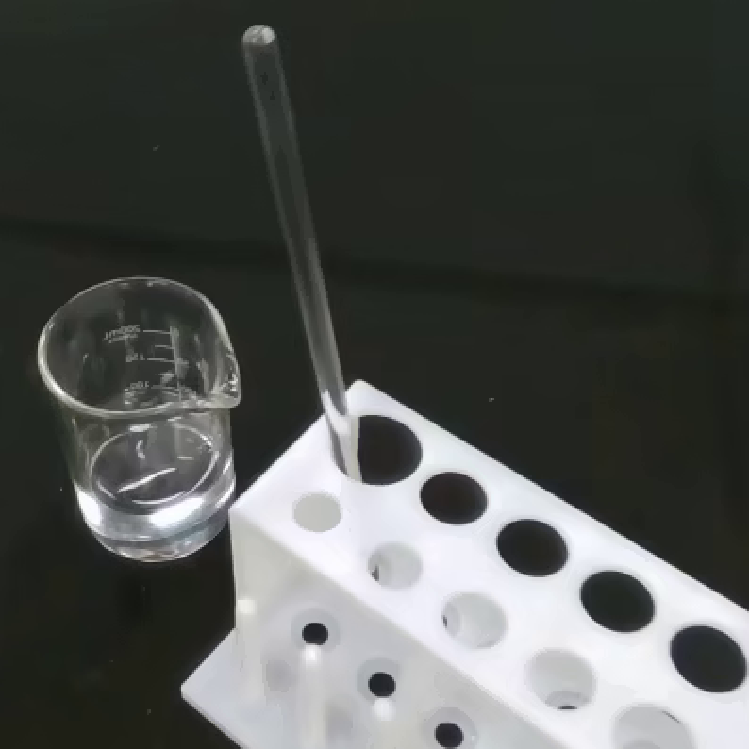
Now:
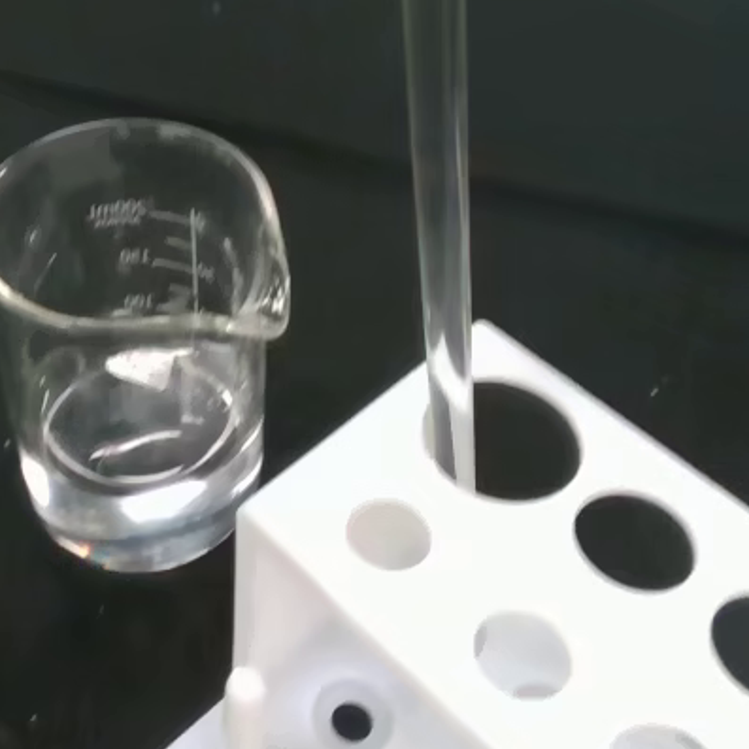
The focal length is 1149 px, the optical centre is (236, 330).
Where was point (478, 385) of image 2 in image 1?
[361, 418]
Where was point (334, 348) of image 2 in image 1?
[274, 394]
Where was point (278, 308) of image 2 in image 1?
[234, 388]
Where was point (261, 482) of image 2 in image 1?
[236, 494]
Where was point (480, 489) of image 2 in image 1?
[364, 479]
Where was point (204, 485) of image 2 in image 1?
[201, 500]
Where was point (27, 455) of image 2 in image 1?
[83, 494]
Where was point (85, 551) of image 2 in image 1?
[128, 552]
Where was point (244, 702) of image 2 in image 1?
[247, 618]
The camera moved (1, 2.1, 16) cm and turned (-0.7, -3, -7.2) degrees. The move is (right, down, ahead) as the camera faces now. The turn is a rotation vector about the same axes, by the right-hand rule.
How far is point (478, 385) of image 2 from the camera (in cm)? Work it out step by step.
Match in image 1: (361, 418)
Lens distortion: small
Without the rotation = (361, 418) rotated by (0.7, 3, 7.2) degrees = (411, 423)
Parallax in x = 411 - 478 = -67 px
Pixels from centre = 411 - 236 = 175 px
Depth = (focal length * move right - pixels from centre * move ahead) / parallax = (1149 * 1 - 175 * 16) / (-67) = (1149 - 2800) / (-67) = -1651 / (-67) = 24.6 cm
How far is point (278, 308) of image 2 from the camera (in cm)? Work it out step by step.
Match in image 1: (234, 388)
Lens distortion: small
Without the rotation = (234, 388) rotated by (0.7, 3, 7.2) degrees = (288, 377)
Parallax in y = 377 - 308 = 69 px
Pixels from centre = 377 - 330 = 47 px
Depth = (focal length * move down - pixels from centre * move ahead) / parallax = (1149 * 2.1 - 47 * 16) / 69 = (2412.9 - 752) / 69 = 1660.9 / 69 = 24.1 cm
